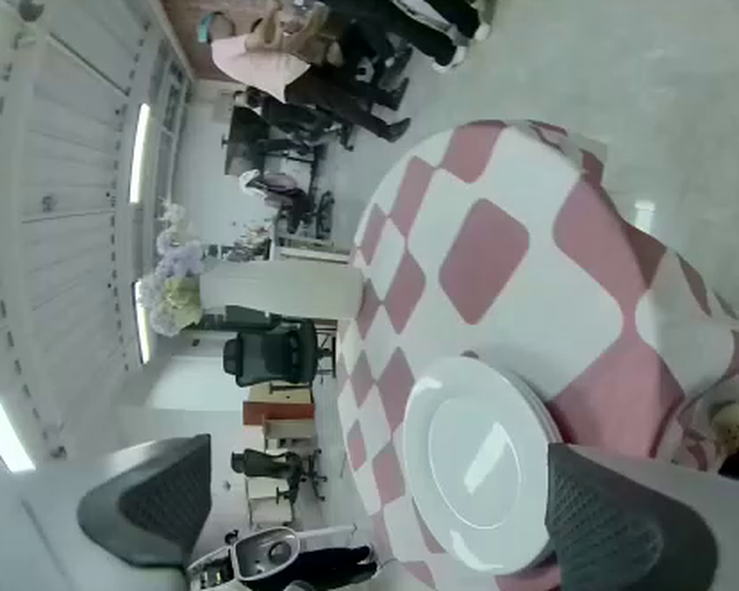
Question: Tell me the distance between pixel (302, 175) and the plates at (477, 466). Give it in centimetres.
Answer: 528.0 cm

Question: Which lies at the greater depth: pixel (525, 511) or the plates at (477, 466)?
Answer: The plates at (477, 466)

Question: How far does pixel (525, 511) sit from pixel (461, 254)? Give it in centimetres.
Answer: 18.3 cm

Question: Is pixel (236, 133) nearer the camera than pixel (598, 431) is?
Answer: Nope

